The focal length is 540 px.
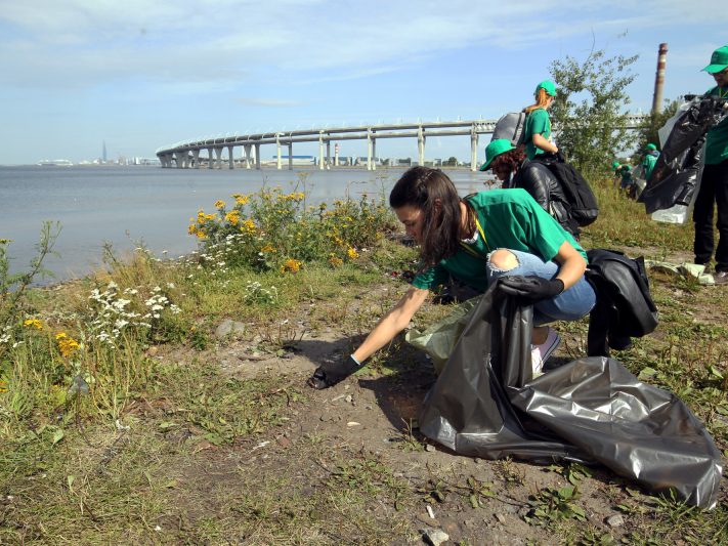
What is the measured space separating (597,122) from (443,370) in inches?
361

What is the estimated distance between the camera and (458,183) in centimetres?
2223

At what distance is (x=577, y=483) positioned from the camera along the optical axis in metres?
2.03

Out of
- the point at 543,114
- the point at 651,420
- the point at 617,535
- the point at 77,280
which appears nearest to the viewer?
the point at 617,535

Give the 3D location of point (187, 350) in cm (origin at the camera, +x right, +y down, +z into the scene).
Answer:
(-111, 49, 342)

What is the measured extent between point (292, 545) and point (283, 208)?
13.0ft

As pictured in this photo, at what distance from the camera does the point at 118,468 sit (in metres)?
2.15

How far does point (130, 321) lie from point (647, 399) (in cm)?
292

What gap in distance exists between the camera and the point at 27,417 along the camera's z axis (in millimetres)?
2449

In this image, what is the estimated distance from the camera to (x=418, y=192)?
91.1 inches

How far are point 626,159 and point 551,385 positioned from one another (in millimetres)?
18100

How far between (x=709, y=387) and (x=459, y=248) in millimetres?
1473

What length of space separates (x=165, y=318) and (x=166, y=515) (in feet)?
5.97

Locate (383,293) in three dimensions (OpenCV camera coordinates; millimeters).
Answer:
(168, 175, 4576)

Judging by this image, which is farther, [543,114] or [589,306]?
[543,114]

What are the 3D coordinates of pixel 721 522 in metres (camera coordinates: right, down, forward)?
(1.23, 0.86, 1.81)

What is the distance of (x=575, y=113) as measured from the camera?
32.8 feet

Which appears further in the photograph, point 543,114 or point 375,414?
point 543,114

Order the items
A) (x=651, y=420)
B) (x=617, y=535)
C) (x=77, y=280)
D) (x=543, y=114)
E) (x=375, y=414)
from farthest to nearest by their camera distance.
(x=77, y=280) → (x=543, y=114) → (x=375, y=414) → (x=651, y=420) → (x=617, y=535)

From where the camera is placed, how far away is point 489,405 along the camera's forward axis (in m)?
2.19

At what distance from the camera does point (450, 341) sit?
98.5 inches

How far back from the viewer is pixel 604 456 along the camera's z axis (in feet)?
6.50

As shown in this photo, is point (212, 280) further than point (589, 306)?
Yes
